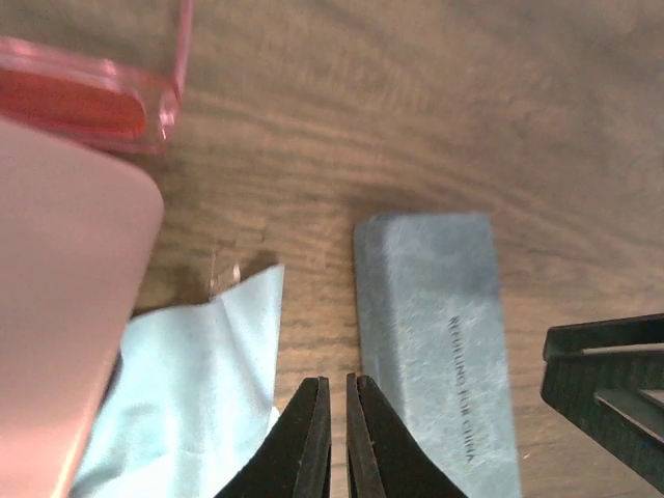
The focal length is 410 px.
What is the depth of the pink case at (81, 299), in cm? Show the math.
Actual size ≈ 9.5 cm
Edges: (81, 147), (81, 454)
Apparent size = 454 − 147 = 307 px
Depth = focal length × actual size ÷ apparent size = 410 × 9.5 ÷ 307 = 12.7 cm
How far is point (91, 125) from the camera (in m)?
0.14
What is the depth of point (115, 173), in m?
0.13
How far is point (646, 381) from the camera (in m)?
0.11
